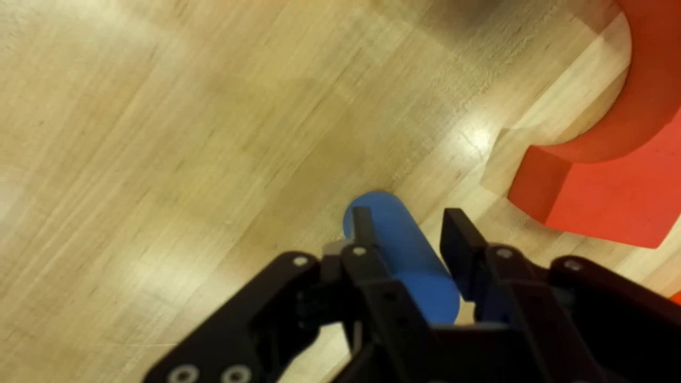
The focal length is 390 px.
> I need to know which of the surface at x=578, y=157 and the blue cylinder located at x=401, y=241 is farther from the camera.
surface at x=578, y=157
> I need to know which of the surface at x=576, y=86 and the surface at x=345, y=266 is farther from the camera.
surface at x=576, y=86
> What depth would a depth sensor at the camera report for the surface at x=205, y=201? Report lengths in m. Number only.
0.207
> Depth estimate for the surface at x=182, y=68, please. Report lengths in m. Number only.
0.181
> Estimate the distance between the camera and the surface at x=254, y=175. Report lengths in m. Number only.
0.205
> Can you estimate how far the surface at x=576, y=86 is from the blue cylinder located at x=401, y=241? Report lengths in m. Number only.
0.134
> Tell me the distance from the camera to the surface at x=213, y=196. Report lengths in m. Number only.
0.206
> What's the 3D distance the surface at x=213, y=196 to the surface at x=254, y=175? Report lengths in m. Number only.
0.024
